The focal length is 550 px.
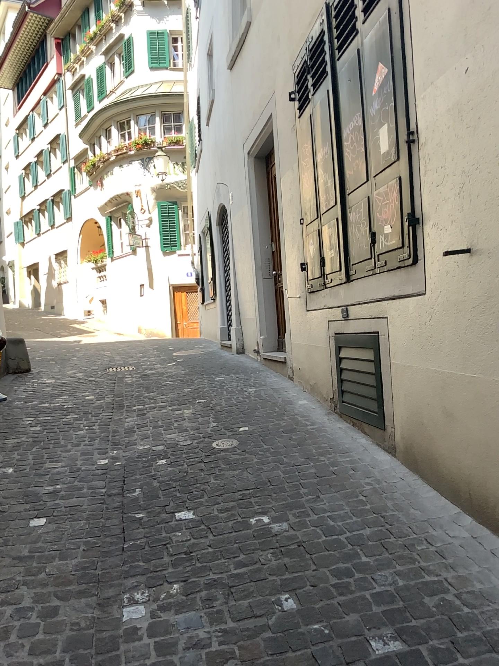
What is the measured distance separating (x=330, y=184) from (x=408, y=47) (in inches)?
54.3

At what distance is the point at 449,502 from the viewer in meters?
2.81

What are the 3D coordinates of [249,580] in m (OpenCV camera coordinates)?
(0.00, 1.02, 2.27)

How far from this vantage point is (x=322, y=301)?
15.2 feet

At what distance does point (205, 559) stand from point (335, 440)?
1.64 meters

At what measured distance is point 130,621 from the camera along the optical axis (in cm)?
207

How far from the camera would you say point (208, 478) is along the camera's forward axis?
334 cm

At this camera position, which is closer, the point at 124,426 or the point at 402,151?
the point at 402,151

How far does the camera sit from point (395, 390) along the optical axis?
3361mm

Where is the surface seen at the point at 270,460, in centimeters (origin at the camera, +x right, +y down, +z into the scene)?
(13, 83, 356)

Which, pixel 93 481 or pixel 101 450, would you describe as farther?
pixel 101 450

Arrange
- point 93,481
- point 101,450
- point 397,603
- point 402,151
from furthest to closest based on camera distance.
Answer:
point 101,450 > point 93,481 > point 402,151 > point 397,603

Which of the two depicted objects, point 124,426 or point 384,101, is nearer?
point 384,101

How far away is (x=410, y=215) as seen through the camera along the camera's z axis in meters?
2.97

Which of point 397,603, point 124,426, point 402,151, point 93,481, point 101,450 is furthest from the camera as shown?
point 124,426

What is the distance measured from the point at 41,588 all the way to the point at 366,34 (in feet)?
11.4

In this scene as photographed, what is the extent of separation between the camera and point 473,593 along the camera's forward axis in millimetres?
2080

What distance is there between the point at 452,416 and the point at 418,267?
31.3 inches

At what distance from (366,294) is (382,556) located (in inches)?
72.0

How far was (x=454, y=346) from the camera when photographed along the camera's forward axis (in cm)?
263

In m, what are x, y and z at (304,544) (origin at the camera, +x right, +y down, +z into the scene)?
(0.24, 0.96, 2.52)

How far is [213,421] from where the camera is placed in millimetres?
4488

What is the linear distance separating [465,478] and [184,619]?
145 centimetres
